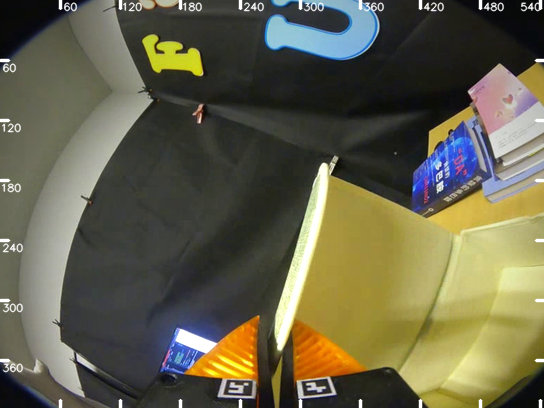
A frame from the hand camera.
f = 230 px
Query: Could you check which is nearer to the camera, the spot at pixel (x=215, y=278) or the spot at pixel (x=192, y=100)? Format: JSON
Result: {"result": "spot at pixel (x=215, y=278)"}
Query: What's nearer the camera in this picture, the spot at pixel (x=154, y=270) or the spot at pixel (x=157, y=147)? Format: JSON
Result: {"result": "spot at pixel (x=154, y=270)"}
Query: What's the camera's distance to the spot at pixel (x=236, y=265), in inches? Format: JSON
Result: {"result_in": 36}
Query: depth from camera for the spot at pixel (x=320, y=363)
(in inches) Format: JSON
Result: {"result_in": 3}
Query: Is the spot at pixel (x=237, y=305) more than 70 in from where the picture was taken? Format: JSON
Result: {"result": false}
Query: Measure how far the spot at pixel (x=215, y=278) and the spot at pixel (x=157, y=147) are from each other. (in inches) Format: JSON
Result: {"result_in": 35}
